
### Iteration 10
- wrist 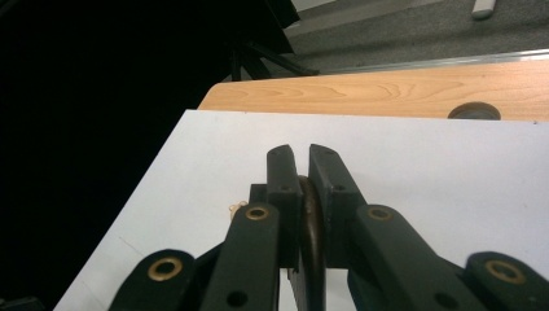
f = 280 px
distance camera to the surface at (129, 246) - 0.492m
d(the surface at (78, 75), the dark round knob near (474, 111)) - 1.123m
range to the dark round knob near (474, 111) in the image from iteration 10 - 0.321m

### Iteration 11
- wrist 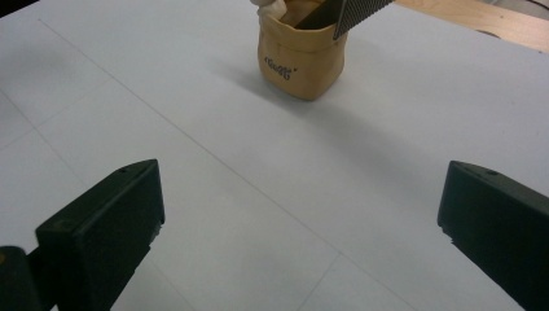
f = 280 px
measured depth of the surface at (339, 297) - 0.183m
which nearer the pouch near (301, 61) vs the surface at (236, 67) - the pouch near (301, 61)
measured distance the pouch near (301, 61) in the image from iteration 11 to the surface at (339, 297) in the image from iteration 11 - 0.180m
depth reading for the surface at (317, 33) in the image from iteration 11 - 0.211m
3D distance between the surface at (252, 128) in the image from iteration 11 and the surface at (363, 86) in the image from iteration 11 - 0.120m
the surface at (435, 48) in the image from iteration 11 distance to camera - 0.303m
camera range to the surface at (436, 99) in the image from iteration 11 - 0.266m
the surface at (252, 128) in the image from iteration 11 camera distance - 0.263m
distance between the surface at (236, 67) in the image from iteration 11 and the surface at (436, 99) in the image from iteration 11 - 0.207m
